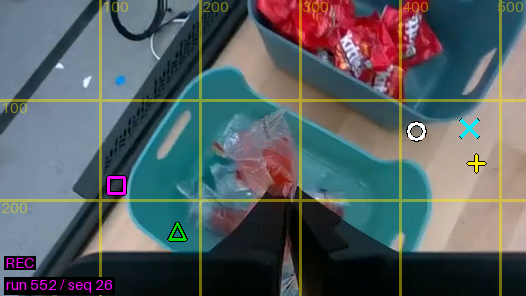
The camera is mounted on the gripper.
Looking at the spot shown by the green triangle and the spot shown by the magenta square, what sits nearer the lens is the spot shown by the green triangle.
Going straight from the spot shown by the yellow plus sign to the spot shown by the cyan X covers 0.036 m.
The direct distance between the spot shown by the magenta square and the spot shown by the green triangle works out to 0.094 m.
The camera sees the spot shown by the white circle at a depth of 0.272 m.
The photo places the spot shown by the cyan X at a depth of 0.269 m.
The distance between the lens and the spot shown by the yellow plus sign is 0.262 m.
